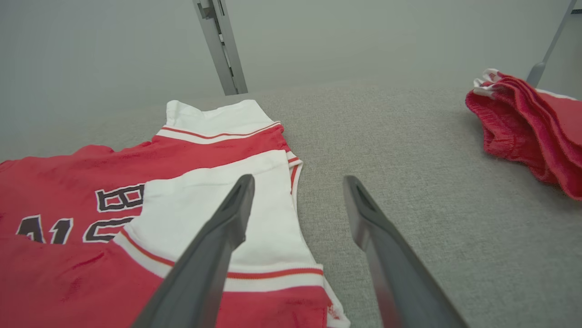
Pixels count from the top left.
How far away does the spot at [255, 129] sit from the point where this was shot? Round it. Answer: 27 centimetres.
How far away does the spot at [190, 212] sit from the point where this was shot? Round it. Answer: 19 centimetres.
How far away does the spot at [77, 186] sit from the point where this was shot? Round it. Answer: 23 centimetres.
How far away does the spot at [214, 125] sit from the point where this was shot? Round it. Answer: 31 centimetres.
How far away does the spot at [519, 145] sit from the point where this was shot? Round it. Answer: 19 centimetres.
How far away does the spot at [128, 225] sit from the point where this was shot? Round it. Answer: 18 centimetres.
